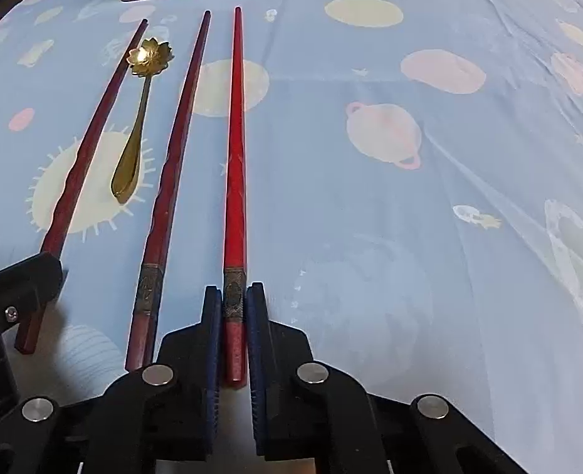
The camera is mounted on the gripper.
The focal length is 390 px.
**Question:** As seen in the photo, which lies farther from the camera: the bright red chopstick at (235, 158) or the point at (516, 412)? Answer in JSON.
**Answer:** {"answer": "bright red chopstick at (235, 158)"}

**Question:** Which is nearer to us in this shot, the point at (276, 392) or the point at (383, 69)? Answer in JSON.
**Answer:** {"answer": "point at (276, 392)"}

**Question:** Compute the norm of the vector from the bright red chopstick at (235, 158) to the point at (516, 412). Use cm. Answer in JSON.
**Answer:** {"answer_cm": 14.6}

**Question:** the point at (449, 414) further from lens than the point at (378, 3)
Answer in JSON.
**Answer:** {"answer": false}

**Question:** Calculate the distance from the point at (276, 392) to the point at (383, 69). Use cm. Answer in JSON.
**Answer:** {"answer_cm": 17.5}

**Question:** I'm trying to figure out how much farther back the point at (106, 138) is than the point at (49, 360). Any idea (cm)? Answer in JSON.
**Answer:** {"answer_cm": 5.9}

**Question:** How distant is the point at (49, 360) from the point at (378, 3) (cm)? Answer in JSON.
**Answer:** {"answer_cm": 28.7}

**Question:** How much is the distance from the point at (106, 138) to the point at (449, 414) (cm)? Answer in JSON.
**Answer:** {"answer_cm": 18.5}

